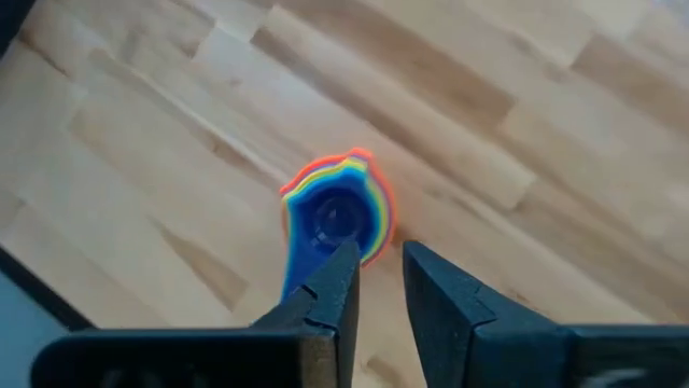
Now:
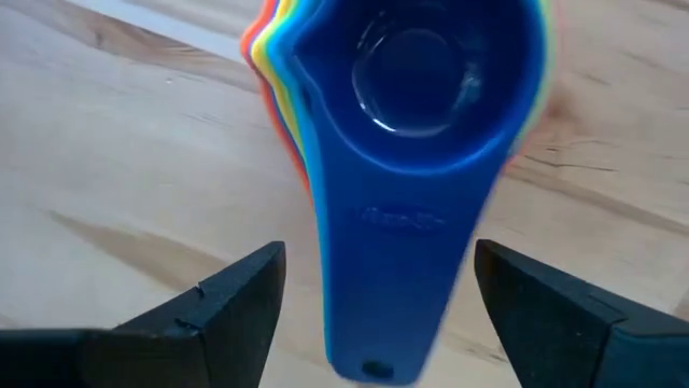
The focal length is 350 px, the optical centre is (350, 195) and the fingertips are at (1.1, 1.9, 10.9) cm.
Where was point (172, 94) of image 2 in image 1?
[239, 184]
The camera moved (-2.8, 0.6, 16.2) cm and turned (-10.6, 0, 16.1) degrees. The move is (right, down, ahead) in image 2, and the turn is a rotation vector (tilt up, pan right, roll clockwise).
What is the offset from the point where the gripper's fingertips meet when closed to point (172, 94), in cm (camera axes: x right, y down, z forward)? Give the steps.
Same point in image 1: (239, 184)
Lens distortion: small
Without the rotation = (239, 184) rotated by (10.6, 0, -16.1) degrees = (230, 151)
Shift in x = 230 - 172 = 58 px
Pixels from centre = 230 - 350 = -120 px
Depth = (focal length * move right - pixels from centre * move ahead) / shift = (350 * (-2.8) - (-120) * 16.2) / 58 = (-980 - (-1944)) / 58 = 964 / 58 = 16.6 cm
Right of the camera = (x - centre x) * depth / focal length = (172 - 350) * 16.6 / 350 = -8.4 cm
Down from the camera = (y - centre y) * depth / focal length = (94 - 195) * 16.6 / 350 = -4.8 cm
Offset = (right, down, depth) - fingertips = (-8.4, -4.8, 16.6) - (1.1, 1.9, 10.9) = (-9.5, -6.7, 5.7) cm
Is that point where the fingertips would close? no
